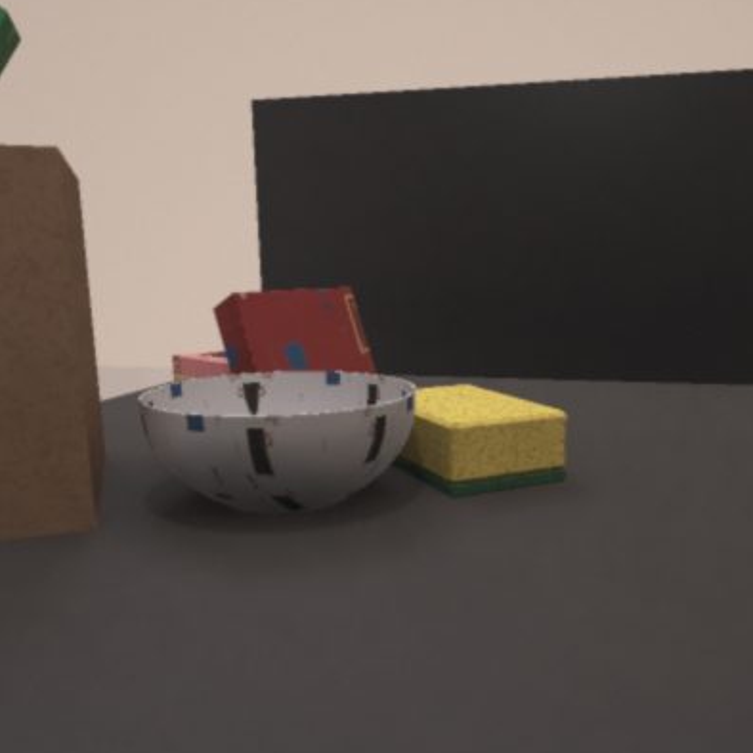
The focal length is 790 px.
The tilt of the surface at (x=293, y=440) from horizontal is 82°.
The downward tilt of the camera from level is 8°.
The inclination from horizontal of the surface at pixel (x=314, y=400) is 76°.
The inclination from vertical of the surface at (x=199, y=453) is 16°.
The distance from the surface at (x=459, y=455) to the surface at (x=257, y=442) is 10 centimetres.
